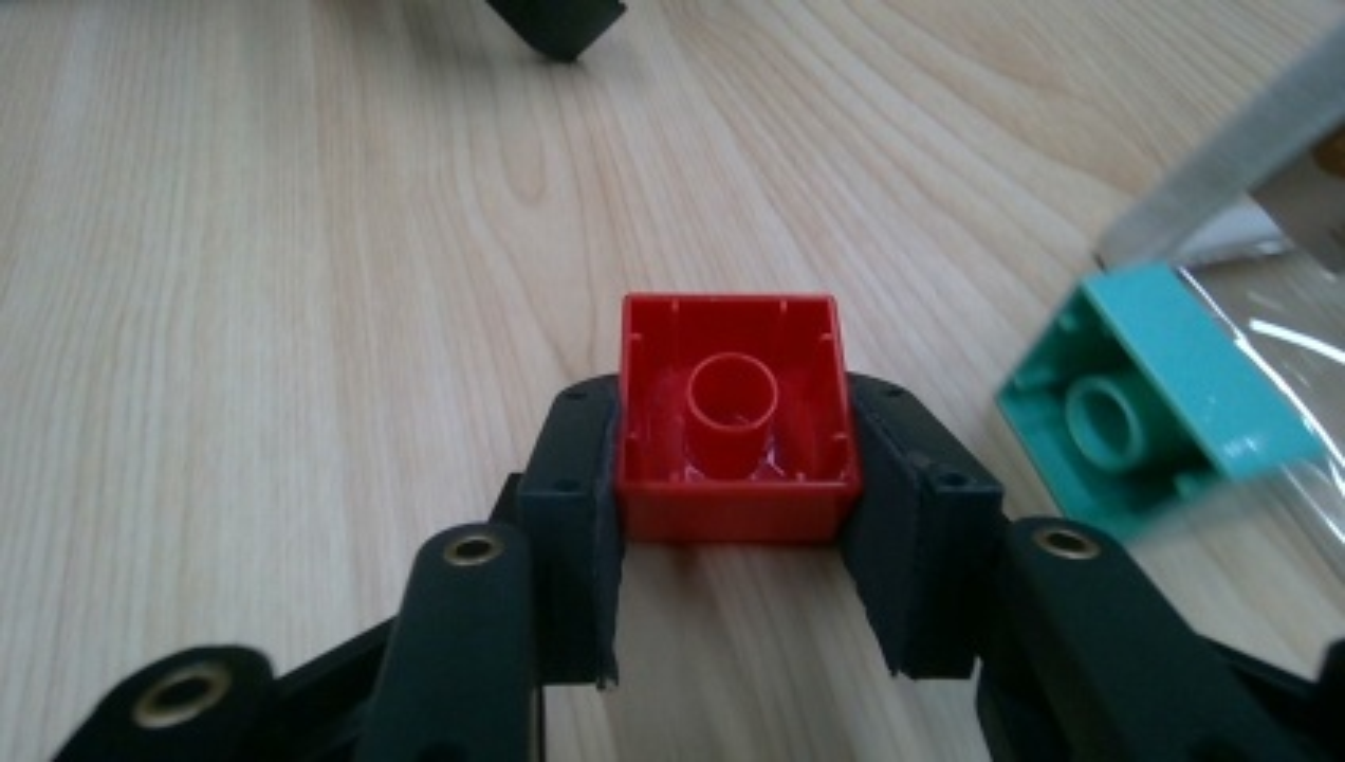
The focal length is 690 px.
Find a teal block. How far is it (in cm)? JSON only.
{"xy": [1146, 414], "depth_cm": 9.0}
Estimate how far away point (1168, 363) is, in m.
0.087
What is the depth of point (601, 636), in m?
0.070
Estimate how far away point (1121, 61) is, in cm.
17.3
